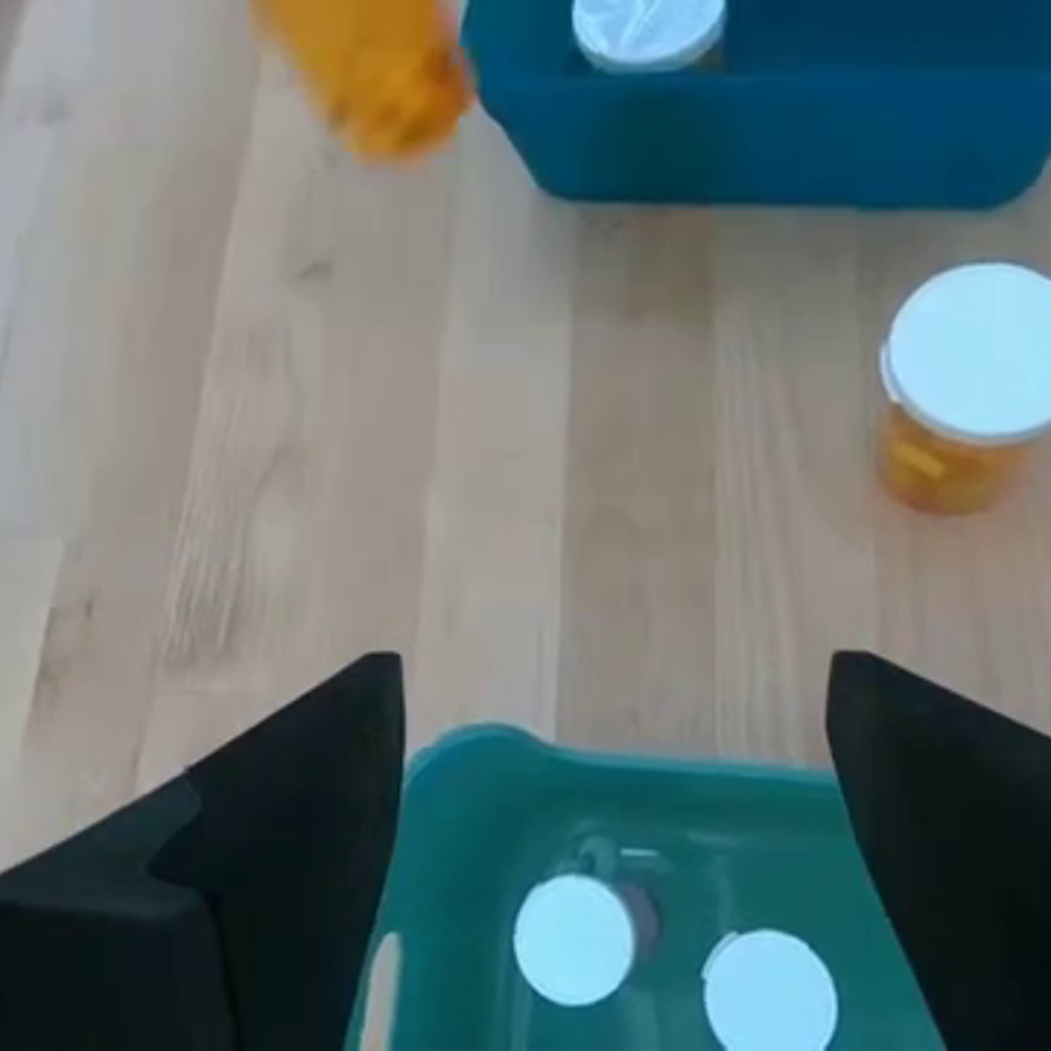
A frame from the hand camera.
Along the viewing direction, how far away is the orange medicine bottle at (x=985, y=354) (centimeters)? About 21.9 centimeters.
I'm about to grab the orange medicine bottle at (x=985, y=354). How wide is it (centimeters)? Just about 4.1 centimeters.
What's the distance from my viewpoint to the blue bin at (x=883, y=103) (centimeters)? 25.7 centimeters.
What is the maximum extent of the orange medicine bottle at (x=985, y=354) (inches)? around 2.8 inches
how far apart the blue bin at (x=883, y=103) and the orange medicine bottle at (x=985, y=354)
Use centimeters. I get 8.6 centimeters.
